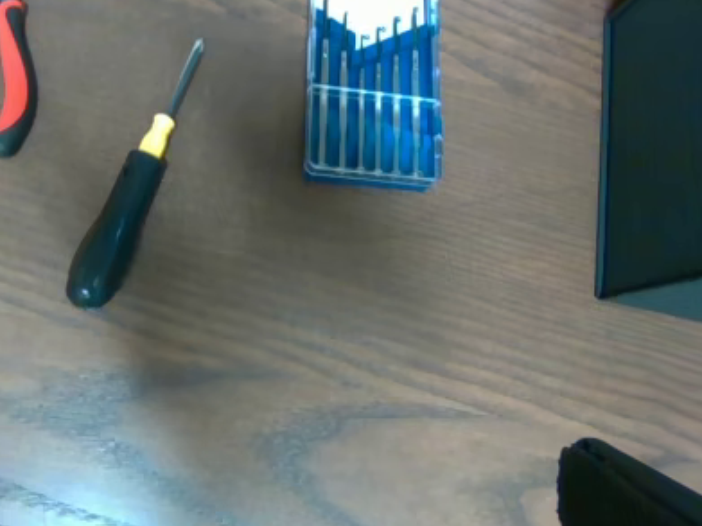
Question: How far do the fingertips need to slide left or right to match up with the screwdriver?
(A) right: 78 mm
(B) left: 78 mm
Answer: B

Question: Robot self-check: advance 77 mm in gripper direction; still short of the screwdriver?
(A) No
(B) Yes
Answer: B

